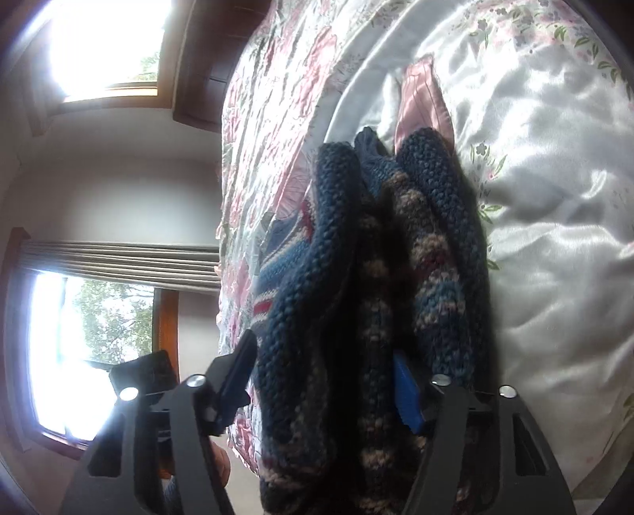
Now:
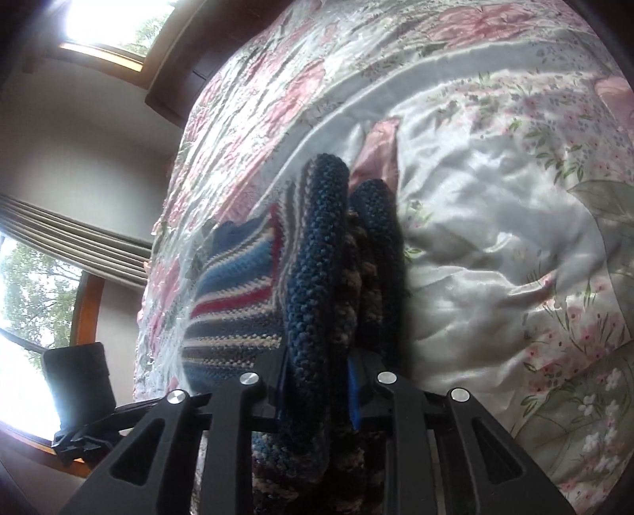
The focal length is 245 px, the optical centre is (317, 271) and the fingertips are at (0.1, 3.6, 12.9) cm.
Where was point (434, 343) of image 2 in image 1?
[534, 332]
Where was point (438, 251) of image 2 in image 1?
[523, 204]
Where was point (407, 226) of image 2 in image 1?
[478, 177]
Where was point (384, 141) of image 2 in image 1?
[423, 84]
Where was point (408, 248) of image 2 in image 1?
[484, 206]
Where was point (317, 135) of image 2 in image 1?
[349, 99]
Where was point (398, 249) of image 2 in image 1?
[472, 209]
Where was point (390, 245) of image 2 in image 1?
[459, 206]
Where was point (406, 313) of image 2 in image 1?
[496, 292]
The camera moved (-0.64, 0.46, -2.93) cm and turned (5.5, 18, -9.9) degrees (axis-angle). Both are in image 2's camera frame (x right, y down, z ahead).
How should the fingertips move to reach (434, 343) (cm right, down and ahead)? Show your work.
In image 1: (534, 332)
Lens distortion: too large to triangulate
Depth ≈ 11.0 cm
Right of the camera ≈ 6.0 cm
Down from the camera ≈ 3.7 cm
Offset = (right, down, depth) − fingertips = (6.0, 3.7, 11.0) − (0.1, 3.6, 12.9) = (5.9, 0.1, -1.9) cm
Would closing now pinch that exact spot? no
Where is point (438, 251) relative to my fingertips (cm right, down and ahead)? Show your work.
In image 1: (523, 204)
Lens distortion: too large to triangulate
Depth ≈ 12.2 cm
Right of the camera ≈ 6.7 cm
Down from the camera ≈ -1.1 cm
Offset = (right, down, depth) − fingertips = (6.7, -1.1, 12.2) − (0.1, 3.6, 12.9) = (6.6, -4.7, -0.7) cm
Would closing now pinch that exact spot? no
